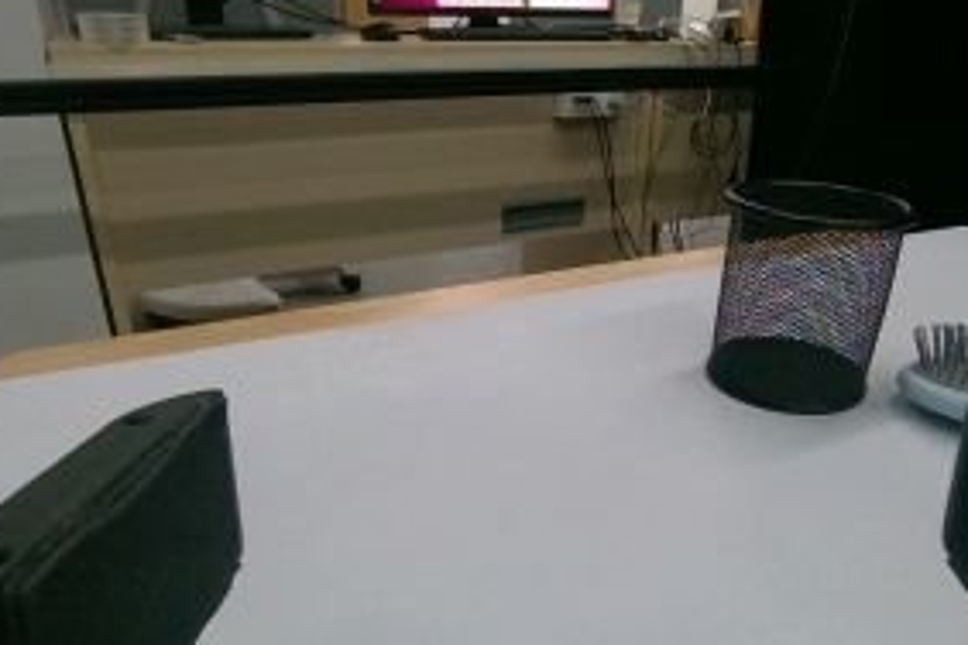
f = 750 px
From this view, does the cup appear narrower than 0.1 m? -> Yes
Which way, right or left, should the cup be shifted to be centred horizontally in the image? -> left
